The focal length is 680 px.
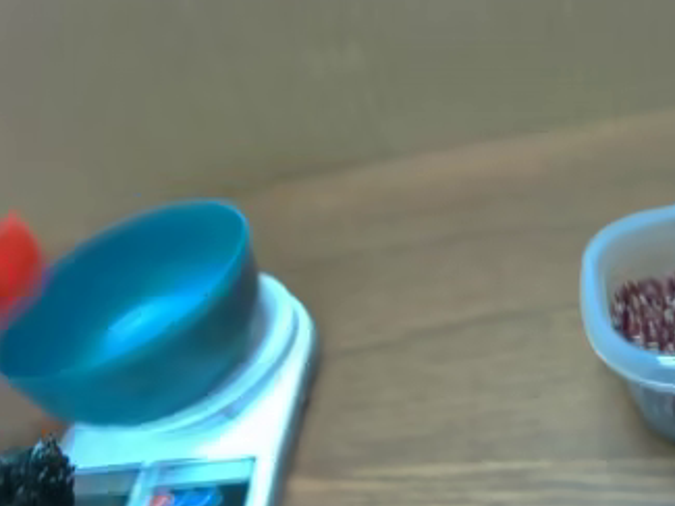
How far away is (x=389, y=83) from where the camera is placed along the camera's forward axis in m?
0.628

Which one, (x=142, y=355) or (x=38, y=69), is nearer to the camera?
(x=142, y=355)

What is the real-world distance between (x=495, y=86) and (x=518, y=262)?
0.685 feet

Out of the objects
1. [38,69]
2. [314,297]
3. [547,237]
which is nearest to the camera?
[547,237]

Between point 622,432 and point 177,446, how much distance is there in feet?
0.813

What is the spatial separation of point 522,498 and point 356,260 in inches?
10.26

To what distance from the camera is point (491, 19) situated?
570mm

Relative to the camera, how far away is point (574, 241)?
469 millimetres

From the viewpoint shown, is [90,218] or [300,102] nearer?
[300,102]

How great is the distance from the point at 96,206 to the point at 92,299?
1.128 feet

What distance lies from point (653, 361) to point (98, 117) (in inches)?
24.57

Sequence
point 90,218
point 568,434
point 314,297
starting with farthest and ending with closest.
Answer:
1. point 90,218
2. point 314,297
3. point 568,434

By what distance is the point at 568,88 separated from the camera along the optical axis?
1.926 feet

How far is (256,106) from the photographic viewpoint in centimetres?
67.6

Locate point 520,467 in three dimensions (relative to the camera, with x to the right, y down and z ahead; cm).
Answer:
(9.3, 10.9, 33.7)

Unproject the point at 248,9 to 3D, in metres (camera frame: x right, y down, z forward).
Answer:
(-0.080, -0.223, 0.619)

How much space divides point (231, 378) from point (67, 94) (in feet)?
1.462

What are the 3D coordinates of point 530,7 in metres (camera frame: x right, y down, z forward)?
(0.165, -0.210, 0.556)

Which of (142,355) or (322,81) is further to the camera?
(322,81)

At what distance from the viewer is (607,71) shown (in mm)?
570

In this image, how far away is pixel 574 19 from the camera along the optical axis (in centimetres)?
55.3

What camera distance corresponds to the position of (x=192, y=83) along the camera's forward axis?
679 mm

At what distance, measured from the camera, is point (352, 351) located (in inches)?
17.93
